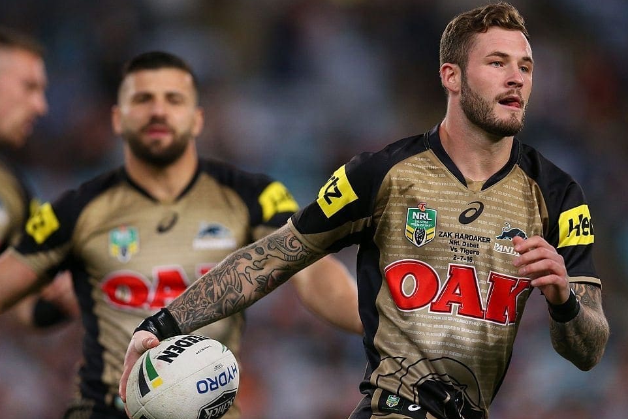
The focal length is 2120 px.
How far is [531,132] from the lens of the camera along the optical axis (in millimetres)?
25072

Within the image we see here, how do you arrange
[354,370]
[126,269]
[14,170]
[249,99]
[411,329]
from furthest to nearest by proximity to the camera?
[249,99] → [354,370] → [14,170] → [126,269] → [411,329]

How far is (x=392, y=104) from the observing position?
87.3ft

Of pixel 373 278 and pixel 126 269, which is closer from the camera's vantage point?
pixel 373 278

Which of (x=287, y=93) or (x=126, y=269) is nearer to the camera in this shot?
(x=126, y=269)

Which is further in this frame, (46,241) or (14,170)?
(14,170)

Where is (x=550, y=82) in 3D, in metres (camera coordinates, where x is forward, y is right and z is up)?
(25.99, 2.91, 1.56)

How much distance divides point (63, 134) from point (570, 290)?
715 inches

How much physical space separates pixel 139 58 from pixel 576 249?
522cm

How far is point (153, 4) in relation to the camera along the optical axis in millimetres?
27974

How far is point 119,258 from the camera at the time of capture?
12870 millimetres

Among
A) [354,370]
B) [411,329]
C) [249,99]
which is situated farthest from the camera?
[249,99]

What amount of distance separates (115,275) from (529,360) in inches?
361

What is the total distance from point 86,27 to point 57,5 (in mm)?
678

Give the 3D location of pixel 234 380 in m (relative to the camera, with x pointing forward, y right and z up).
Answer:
(9.39, -0.35, -0.76)

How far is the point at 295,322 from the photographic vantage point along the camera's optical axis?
22.0 m

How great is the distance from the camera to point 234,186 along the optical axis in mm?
13275

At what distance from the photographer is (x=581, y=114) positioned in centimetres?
2568

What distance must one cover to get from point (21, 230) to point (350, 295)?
3.74m

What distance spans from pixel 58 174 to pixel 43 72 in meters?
8.14

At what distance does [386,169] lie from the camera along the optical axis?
369 inches

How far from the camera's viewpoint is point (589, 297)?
9.16 m

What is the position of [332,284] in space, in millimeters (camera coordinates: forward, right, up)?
(12843, 113, -453)
